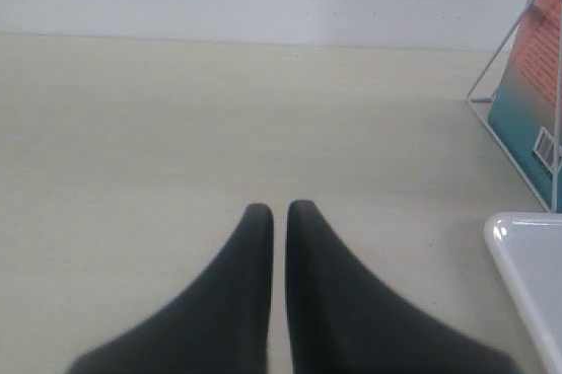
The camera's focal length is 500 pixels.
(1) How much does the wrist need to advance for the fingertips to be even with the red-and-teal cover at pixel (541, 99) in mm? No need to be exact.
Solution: 322 mm
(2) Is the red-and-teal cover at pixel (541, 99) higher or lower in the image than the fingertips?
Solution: higher
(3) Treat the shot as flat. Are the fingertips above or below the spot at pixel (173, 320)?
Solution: above
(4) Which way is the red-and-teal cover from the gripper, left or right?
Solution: right
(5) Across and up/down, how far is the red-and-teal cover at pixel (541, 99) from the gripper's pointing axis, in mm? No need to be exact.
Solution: right 227 mm; down 61 mm
